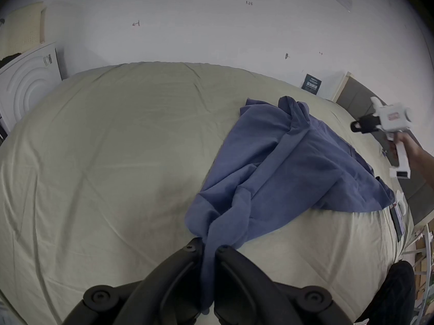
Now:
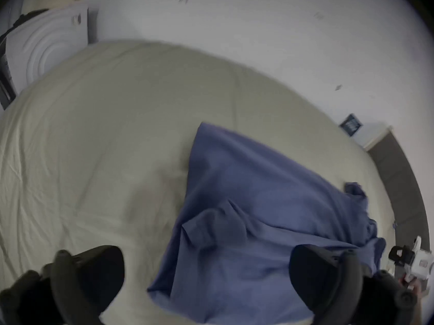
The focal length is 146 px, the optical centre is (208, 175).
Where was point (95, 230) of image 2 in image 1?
[99, 167]
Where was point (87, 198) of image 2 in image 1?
[90, 150]
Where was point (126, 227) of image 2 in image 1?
[126, 157]
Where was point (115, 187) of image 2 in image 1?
[114, 135]
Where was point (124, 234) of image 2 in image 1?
[125, 162]
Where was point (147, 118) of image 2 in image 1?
[130, 93]
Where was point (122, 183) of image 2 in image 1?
[119, 132]
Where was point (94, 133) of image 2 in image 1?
[89, 113]
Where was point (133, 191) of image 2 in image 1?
[129, 134]
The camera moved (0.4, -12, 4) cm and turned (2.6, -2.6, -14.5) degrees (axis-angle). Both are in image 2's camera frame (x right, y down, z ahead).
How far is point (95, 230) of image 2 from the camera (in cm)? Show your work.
In image 1: (99, 167)
Lens distortion: too large to triangulate
Depth ≈ 15.4 cm
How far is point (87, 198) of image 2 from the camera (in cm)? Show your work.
In image 1: (90, 150)
Lens distortion: too large to triangulate
Depth ≈ 17.2 cm
